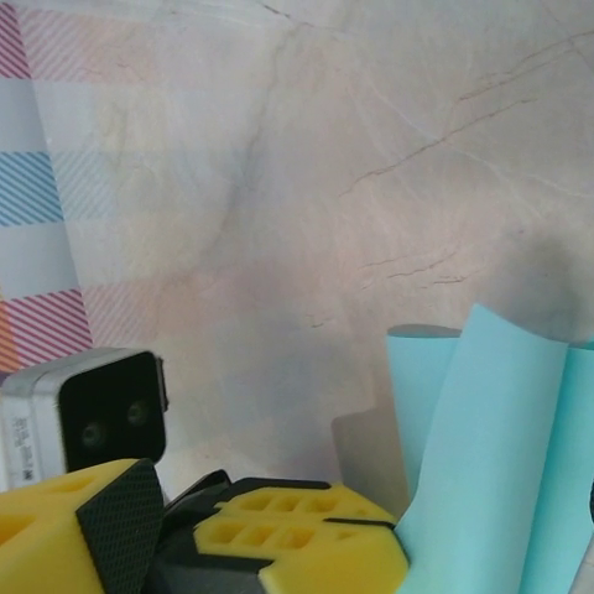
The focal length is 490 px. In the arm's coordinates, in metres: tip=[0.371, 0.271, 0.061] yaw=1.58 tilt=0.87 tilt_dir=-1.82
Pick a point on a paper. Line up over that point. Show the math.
Paper: at (490, 451)
Going straight down, the gripper lands at: (486, 420)
Offset right in the picture ≈ 0.002 m
Offset up in the picture ≈ -0.007 m
Picture right, in the arm's axes = (cos(yaw), sin(yaw)) = (cos(1.58), sin(1.58)) = (-0.009, 1.000)
Picture up, in the arm's axes = (-sin(yaw), cos(yaw)) = (-1.000, -0.009)
Move = offset right × picture right + offset up × picture up = 0.002 × (-0.009, 1.000) + (-0.007) × (-1.000, -0.009) = (0.007, 0.002) m
Goal = tip + move = (0.371, 0.271) + (0.007, 0.002) = (0.378, 0.273) m
Distance to move = √(0.007² + 0.002²) = 0.007 m
Lined up to begin with (within 0.02 m)? 0.007 < 0.02, so yes
